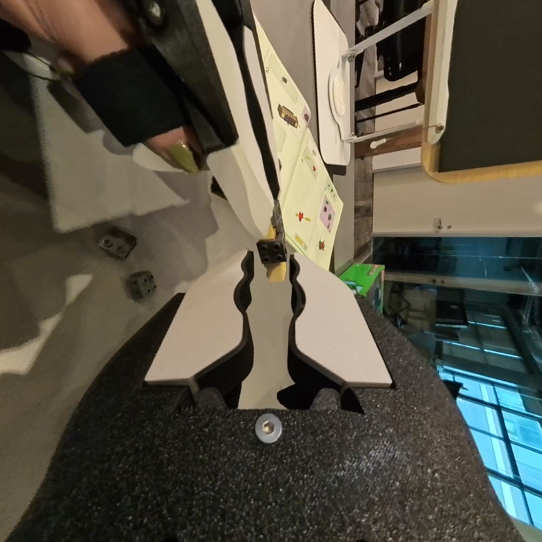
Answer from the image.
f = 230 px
Need depth of pixel [373, 18] from the camera.
~260.4 centimetres
Estimate the distance between the camera and pixel [496, 399].
~408.1 centimetres
Let me know the depth of pixel [261, 31].
~24.7 centimetres
Checking: how far is pixel [535, 500] from my camera right now?
~301.8 centimetres
Camera-to-pixel [172, 246] range?
~18.7 centimetres
